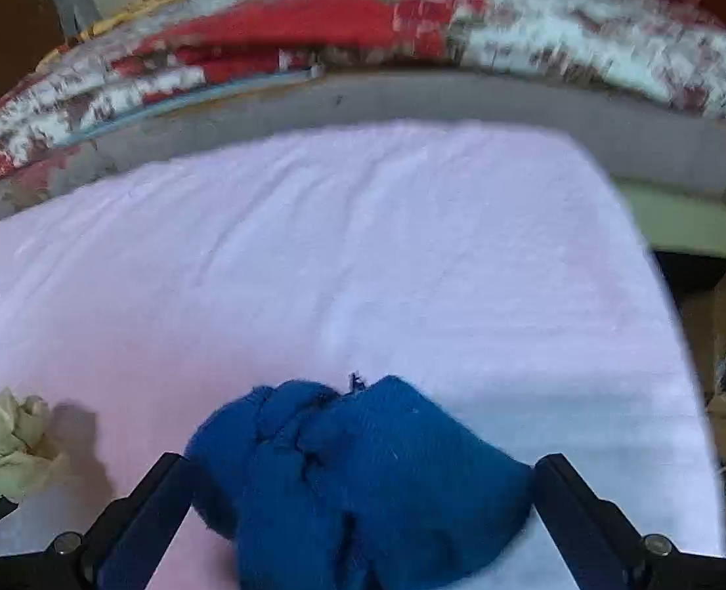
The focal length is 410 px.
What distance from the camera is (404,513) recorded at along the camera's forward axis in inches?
3.56

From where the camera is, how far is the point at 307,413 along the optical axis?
0.108m

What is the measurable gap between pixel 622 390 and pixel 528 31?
11.07 inches

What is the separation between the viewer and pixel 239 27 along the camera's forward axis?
0.905 feet

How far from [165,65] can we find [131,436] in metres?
0.315

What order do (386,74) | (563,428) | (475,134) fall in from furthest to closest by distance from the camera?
(386,74), (475,134), (563,428)

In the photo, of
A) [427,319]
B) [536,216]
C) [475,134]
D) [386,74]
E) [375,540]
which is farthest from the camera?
[386,74]

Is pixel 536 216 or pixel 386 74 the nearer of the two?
pixel 536 216

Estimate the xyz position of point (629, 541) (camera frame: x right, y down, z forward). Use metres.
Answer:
(0.056, 0.049, 0.058)

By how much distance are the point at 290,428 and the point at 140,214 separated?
23.1cm

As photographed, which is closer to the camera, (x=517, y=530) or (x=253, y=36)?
(x=517, y=530)

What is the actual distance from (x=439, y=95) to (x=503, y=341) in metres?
0.223

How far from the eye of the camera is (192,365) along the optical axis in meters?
0.173

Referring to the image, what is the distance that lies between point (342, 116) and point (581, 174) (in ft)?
0.625

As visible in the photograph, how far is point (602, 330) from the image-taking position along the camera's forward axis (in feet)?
0.518

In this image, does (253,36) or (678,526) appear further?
(253,36)

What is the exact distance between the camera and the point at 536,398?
144mm

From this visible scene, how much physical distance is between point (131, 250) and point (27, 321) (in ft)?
0.325

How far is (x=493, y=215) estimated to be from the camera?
0.683 feet

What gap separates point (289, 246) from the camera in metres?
0.212

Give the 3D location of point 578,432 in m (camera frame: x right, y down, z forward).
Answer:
(0.083, 0.051, 0.132)

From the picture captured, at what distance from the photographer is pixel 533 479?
0.098m

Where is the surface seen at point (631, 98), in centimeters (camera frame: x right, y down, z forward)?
(22.9, -17.8, 26.2)
